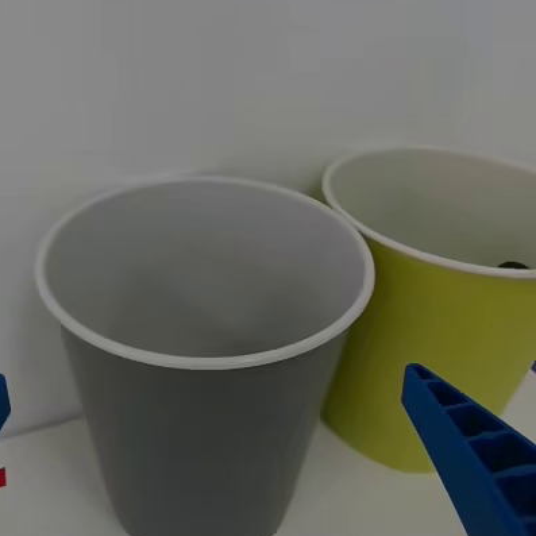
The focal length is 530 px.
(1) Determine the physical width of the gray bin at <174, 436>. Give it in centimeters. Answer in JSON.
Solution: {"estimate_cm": 17.4}
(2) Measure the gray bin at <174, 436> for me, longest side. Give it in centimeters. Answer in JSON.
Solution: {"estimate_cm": 26.9}
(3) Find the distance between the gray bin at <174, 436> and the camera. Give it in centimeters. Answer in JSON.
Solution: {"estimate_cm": 29.6}
